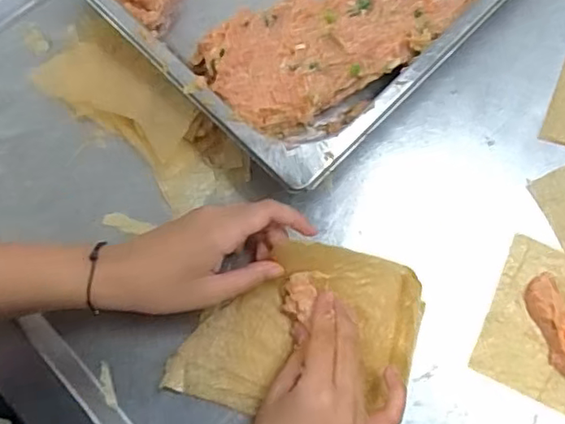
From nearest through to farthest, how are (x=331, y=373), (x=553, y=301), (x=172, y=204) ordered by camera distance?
(x=331, y=373) < (x=553, y=301) < (x=172, y=204)

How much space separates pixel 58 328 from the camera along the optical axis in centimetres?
46.1

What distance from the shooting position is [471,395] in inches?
17.24

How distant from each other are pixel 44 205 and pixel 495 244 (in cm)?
36.3

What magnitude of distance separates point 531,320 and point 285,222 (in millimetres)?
208

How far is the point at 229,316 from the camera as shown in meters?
0.46

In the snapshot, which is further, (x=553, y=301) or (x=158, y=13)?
(x=158, y=13)

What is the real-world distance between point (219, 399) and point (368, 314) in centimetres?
12.3

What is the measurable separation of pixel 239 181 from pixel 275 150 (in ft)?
0.24

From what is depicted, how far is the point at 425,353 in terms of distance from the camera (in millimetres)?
449

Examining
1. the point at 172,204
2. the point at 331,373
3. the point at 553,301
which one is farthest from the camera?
the point at 172,204

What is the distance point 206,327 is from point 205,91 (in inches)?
6.91

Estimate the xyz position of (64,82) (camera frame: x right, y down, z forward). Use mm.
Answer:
(-185, -113, 516)

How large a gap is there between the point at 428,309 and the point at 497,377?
0.227ft

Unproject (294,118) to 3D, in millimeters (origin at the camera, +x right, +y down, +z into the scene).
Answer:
(11, -77, 472)

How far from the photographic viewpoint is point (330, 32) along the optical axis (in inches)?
18.96

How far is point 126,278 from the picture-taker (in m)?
0.40

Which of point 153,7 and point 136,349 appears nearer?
point 136,349

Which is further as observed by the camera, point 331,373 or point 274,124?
point 274,124

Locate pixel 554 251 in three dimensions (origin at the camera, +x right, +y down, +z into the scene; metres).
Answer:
(0.221, 0.031, 0.463)

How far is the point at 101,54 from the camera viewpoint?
0.51 metres

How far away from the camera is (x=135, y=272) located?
0.40 meters

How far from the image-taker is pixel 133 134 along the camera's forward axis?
495 millimetres
